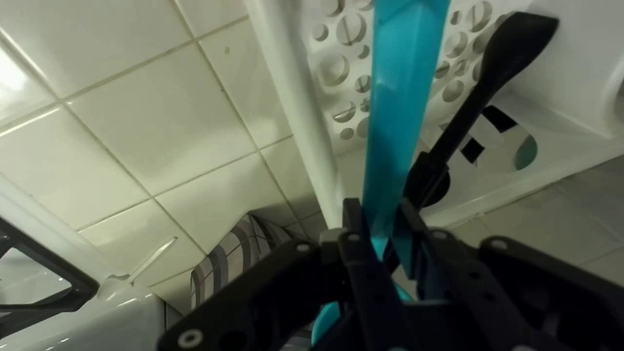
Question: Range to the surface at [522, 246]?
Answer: ~12 cm.

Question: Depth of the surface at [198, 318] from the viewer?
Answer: ~9 cm.

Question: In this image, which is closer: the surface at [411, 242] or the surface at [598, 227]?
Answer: The surface at [411, 242].

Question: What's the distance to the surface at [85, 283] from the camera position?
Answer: ~40 cm.

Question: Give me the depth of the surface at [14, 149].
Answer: ~29 cm.

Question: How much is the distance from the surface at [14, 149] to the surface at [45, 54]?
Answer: ~9 cm.

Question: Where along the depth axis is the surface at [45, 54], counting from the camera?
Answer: ~25 cm.

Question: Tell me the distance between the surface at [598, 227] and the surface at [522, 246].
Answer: ~42 cm.

